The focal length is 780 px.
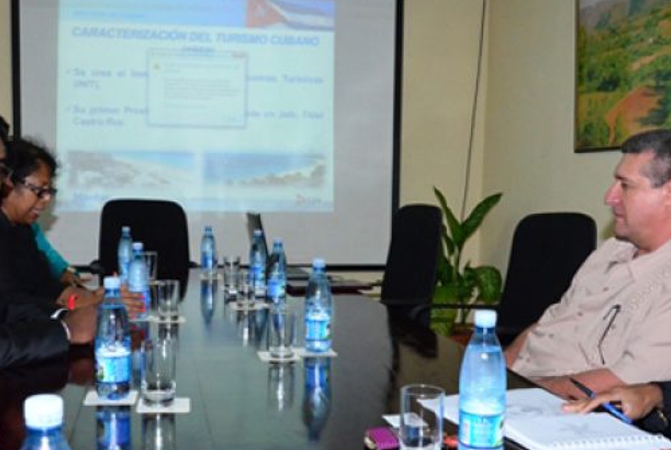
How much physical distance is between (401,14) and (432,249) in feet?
9.35

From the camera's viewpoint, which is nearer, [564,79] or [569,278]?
[569,278]

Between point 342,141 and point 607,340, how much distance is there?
3.74m

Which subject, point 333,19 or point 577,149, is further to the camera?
point 333,19

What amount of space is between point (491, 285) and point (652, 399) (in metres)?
3.78

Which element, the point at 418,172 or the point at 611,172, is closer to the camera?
the point at 611,172

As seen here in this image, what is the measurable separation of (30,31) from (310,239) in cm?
241

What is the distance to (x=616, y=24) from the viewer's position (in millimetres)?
4447

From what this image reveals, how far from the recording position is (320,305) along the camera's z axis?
2091mm

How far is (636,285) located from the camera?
7.27 feet

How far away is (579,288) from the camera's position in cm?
258

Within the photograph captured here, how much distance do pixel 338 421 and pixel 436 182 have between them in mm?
4711

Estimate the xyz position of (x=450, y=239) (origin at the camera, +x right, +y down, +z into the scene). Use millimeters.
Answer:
(816, 109, 5711)

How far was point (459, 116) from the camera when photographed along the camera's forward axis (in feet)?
19.8

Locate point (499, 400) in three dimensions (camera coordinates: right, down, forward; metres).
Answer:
(0.26, 0.28, 1.26)

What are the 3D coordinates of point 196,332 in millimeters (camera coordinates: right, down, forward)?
(-419, 324, 2332)

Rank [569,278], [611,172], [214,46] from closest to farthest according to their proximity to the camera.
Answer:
[569,278] < [611,172] < [214,46]

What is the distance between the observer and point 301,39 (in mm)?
5650

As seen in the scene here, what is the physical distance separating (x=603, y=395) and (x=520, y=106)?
13.5 ft

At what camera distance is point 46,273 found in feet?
11.6

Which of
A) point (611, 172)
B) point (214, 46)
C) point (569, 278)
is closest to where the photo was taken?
point (569, 278)

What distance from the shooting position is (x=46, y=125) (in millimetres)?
5270

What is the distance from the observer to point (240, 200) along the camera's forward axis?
5.62m
